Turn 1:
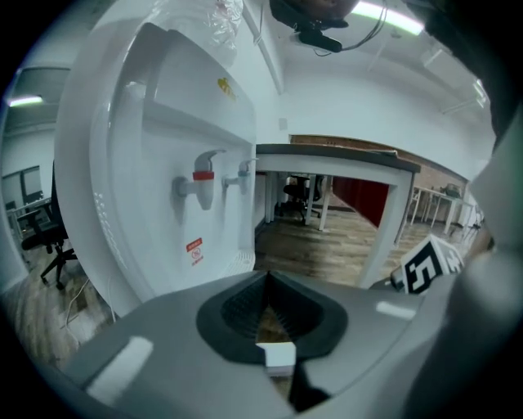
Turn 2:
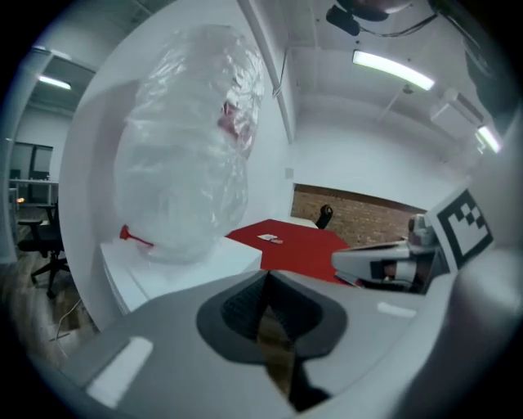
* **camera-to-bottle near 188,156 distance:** 130 millimeters.
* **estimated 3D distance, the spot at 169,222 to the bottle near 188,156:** 89 millimeters.
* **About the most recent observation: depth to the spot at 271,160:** 1232 millimeters.
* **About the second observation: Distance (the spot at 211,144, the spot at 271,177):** 1226 millimeters.
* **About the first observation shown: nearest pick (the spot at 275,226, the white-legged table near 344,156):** The white-legged table near 344,156.
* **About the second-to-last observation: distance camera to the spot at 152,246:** 115 millimeters.
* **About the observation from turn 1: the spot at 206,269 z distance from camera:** 214 millimeters.
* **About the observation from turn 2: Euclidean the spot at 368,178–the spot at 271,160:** 1834 millimeters.
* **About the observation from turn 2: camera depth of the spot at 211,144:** 143 millimeters.
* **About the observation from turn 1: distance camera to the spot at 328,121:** 1631 millimeters.
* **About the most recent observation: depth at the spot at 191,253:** 180 millimeters.
